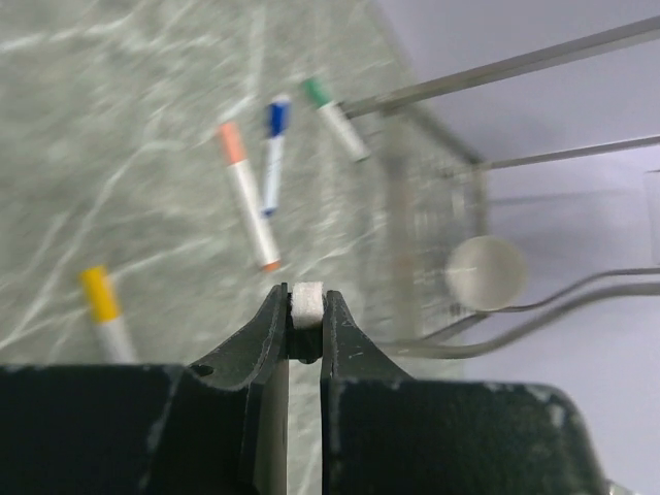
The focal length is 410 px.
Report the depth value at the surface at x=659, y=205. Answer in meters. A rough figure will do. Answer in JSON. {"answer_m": 0.65}
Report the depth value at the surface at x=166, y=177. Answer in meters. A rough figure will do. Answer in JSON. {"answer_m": 0.27}
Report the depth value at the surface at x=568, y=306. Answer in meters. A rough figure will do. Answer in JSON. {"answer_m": 0.32}
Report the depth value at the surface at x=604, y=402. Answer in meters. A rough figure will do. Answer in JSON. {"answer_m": 0.68}
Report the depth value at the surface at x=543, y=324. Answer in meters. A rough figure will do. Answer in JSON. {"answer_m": 0.33}
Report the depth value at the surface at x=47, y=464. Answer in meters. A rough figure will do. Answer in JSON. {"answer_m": 0.03}
